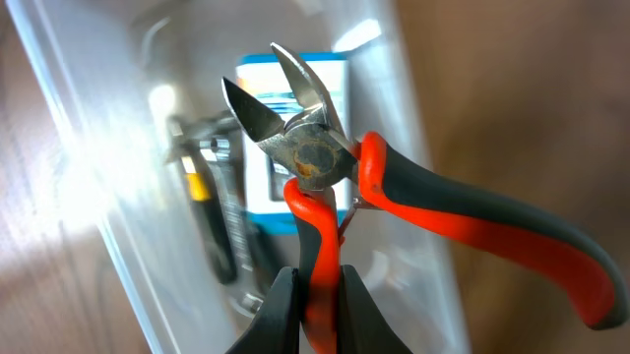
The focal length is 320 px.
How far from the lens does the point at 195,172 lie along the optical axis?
10.75 inches

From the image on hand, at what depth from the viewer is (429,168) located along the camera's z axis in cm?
28.7

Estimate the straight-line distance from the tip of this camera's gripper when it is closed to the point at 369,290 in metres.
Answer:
0.226

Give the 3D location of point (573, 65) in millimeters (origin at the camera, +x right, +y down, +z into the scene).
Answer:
(232, -98, 280)

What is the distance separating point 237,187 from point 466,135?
20.5 cm

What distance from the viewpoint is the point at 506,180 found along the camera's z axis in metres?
0.292

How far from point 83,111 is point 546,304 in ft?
1.518

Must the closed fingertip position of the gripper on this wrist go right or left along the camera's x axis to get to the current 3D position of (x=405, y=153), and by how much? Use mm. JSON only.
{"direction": "right", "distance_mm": 83}

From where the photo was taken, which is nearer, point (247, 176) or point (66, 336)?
point (247, 176)

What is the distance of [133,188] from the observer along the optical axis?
0.901 feet

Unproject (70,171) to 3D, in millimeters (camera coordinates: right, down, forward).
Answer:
(-206, -3, 270)

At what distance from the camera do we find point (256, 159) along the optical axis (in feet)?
0.811

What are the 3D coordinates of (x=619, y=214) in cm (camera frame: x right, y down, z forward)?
(29.4, 3.7, 30.2)

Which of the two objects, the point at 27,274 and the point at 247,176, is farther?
the point at 27,274

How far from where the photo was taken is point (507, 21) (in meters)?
0.272

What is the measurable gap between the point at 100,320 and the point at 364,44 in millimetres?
341

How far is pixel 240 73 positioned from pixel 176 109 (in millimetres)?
68

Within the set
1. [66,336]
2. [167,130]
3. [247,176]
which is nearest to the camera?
[247,176]

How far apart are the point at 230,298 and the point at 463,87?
11.12 inches

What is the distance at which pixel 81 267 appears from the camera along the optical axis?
0.927 ft

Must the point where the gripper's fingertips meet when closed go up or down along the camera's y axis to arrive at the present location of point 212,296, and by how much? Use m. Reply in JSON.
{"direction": "down", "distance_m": 0.077}

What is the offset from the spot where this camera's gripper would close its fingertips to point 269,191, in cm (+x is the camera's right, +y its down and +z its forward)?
(-3.4, -2.3, 15.8)

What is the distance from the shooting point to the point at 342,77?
0.244 m

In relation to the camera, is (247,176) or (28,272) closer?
(247,176)

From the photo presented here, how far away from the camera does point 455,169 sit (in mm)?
287

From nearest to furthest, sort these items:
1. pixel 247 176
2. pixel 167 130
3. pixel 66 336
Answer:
1. pixel 247 176
2. pixel 167 130
3. pixel 66 336

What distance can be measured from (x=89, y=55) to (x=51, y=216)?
142 mm
